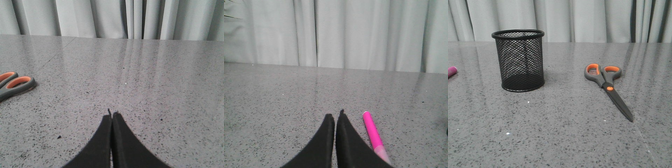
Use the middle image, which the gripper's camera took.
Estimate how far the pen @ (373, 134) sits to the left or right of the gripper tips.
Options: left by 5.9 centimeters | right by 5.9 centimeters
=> right by 5.9 centimeters
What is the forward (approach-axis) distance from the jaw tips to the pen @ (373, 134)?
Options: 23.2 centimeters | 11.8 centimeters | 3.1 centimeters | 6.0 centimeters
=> 11.8 centimeters
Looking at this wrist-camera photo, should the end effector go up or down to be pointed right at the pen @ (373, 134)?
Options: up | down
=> down
